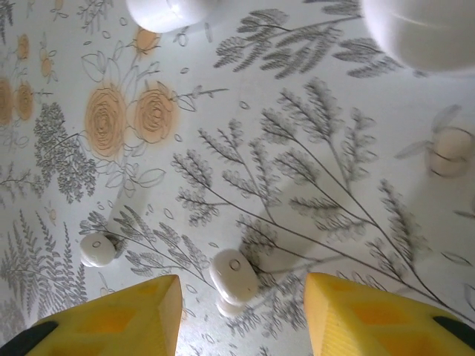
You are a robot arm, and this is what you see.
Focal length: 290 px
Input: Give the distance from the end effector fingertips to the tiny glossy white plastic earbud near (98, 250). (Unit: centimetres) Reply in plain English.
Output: The tiny glossy white plastic earbud near (98, 250) is 10.1 cm away.
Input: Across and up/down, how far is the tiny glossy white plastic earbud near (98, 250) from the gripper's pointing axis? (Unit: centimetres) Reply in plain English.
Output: The sideways and vertical offset from the gripper's axis to the tiny glossy white plastic earbud near (98, 250) is 7.8 cm to the left and 3.1 cm down.
